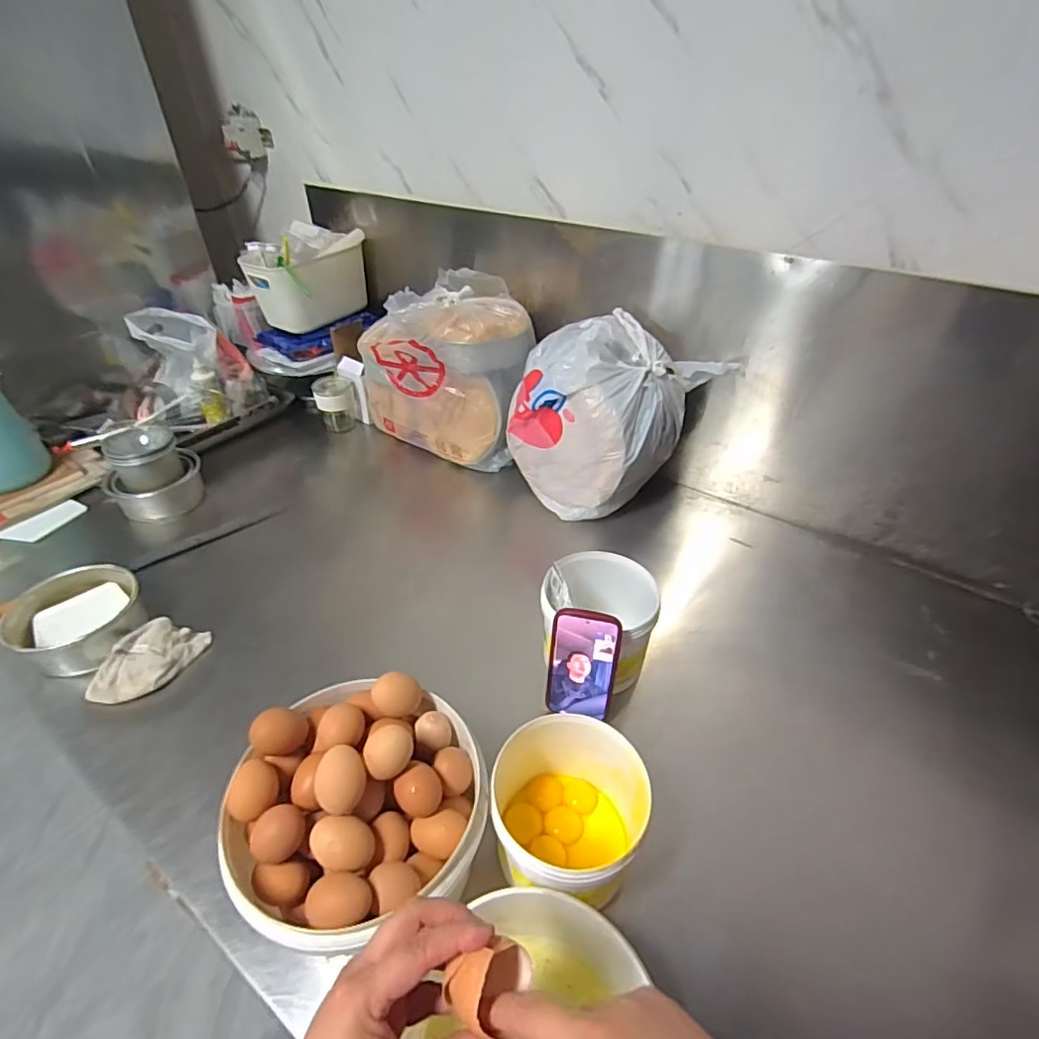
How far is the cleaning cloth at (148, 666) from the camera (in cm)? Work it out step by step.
Edges: (85, 699), (212, 634)
True size parallel to the image plane ≈ 19.8 cm
Apparent size = √((212 - 85)² + (699 - 634)²) = 143 px
Focal length ≈ 550 px
Distance = focal length × true size / apparent size = 550 × 19.8 / 143 = 76.2 cm
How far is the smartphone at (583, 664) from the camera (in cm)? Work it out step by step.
Edges: (590, 611), (575, 714)
True size parallel to the image plane ≈ 13.0 cm
Apparent size = √((590 - 575)² + (714 - 611)²) = 104 px
Distance = focal length × true size / apparent size = 550 × 13.0 / 104 = 68.8 cm
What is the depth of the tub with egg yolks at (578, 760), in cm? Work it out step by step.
Edges: (593, 718), (593, 907)
True size parallel to the image plane ≈ 19.8 cm
Apparent size = 907 - 718 = 189 px
Distance = focal length × true size / apparent size = 550 × 19.8 / 189 = 57.6 cm
